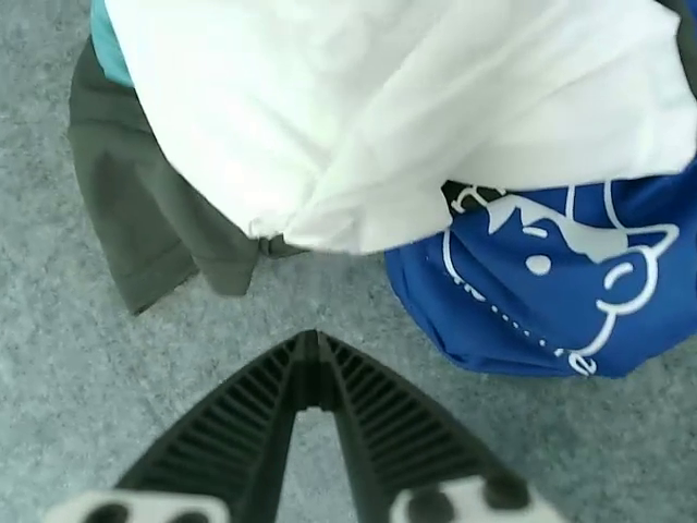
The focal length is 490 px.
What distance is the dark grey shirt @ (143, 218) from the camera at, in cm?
It's about 22.4cm away.
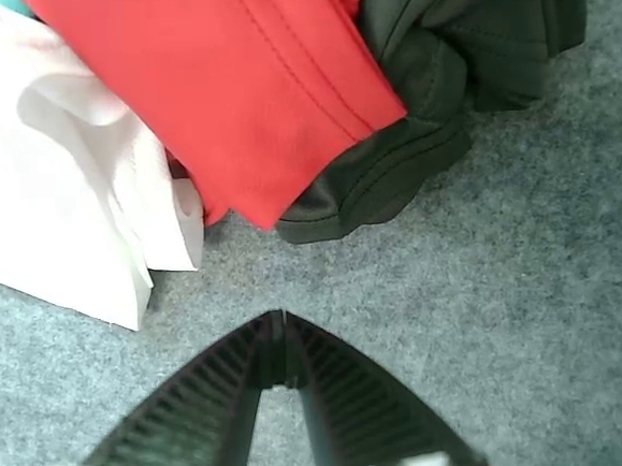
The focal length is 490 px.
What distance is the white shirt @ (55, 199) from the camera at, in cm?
It's about 14.8cm away.
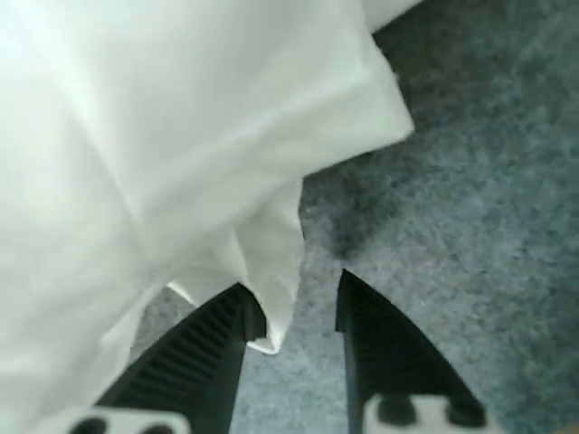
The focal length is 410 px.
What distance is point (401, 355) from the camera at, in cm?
It's about 9.2cm away.
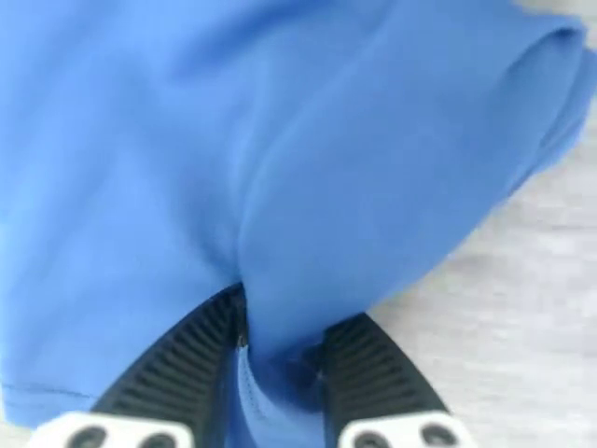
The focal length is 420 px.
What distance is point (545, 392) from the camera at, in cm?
It's about 17.7cm away.
